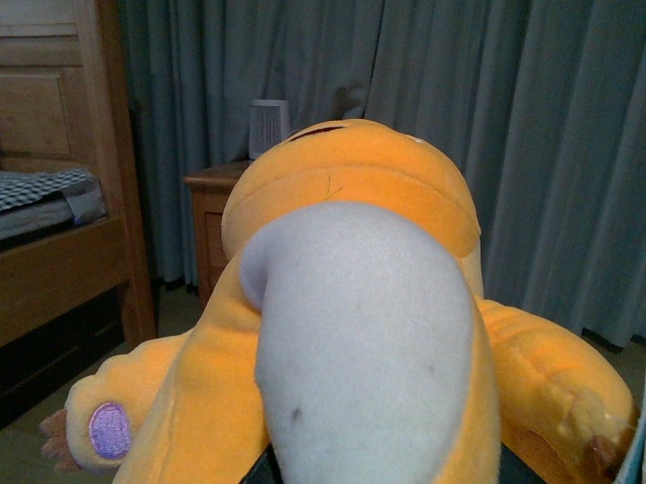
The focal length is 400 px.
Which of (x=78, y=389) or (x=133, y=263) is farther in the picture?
(x=133, y=263)

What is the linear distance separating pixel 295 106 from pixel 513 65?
596mm

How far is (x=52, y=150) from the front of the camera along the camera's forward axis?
1085 mm

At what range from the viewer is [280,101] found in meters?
1.135

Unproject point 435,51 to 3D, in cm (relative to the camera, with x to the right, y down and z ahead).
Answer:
(29.6, -51.6, 105.5)

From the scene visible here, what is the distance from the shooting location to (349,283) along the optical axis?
7.0 centimetres

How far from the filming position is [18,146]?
112.2cm

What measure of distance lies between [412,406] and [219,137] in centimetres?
130.5

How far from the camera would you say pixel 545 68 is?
38.99 inches

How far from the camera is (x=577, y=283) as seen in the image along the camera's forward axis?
111.1 cm

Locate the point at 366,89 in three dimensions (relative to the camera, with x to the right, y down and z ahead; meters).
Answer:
(0.121, -0.439, 1.117)

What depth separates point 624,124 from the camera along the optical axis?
0.968m

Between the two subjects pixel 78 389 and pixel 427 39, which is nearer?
pixel 78 389

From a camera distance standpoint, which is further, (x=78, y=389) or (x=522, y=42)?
(x=522, y=42)

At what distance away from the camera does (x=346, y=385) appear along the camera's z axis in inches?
2.60

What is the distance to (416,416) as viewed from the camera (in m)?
0.065

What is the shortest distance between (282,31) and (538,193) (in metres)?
0.852

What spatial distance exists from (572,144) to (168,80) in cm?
117.2

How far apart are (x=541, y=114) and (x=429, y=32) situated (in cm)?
36.0

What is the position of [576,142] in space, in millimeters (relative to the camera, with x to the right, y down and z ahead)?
(644, -265, 1012)

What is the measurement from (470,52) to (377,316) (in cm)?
117.2
